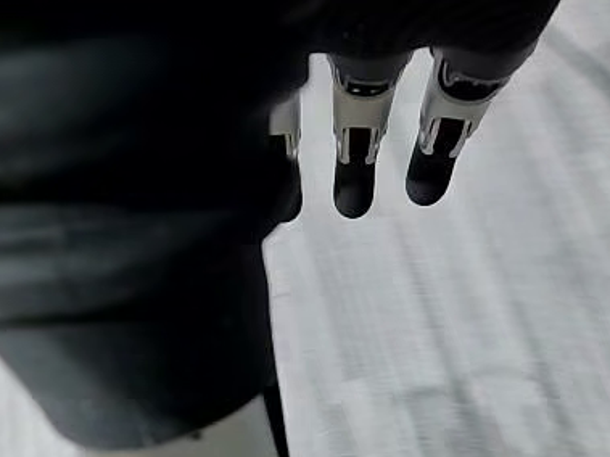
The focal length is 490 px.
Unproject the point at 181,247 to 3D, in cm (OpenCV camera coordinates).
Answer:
(-1.4, 0.2, 5.6)

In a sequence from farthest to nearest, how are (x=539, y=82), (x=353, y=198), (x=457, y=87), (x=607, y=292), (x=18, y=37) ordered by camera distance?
(x=539, y=82), (x=607, y=292), (x=353, y=198), (x=457, y=87), (x=18, y=37)

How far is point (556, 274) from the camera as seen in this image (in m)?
0.54

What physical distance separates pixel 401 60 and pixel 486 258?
0.52m

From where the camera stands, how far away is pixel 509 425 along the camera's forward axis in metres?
0.52

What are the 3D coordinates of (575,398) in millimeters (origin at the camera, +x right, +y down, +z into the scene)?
(291, 182, 491)

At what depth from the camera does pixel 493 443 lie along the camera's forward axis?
1.706ft

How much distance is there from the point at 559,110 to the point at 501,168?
97 mm

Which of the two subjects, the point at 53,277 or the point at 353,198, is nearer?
the point at 53,277

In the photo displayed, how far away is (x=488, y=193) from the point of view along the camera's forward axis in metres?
0.61

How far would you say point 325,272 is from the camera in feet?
2.33

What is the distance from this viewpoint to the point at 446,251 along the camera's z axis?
0.61m

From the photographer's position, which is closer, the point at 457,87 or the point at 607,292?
the point at 457,87

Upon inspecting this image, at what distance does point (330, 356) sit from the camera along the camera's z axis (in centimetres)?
67.1

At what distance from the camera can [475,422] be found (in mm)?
535

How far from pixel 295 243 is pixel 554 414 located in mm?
428

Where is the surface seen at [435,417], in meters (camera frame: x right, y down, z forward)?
(0.159, 0.231, 0.562)

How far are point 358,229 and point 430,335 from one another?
0.19m

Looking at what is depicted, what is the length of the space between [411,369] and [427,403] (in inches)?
1.81

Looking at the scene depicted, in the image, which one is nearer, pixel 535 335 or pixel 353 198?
pixel 353 198

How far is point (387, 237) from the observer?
0.67 meters

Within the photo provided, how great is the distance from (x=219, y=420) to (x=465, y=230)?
1.910 ft

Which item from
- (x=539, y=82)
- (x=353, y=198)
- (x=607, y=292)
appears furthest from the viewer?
(x=539, y=82)
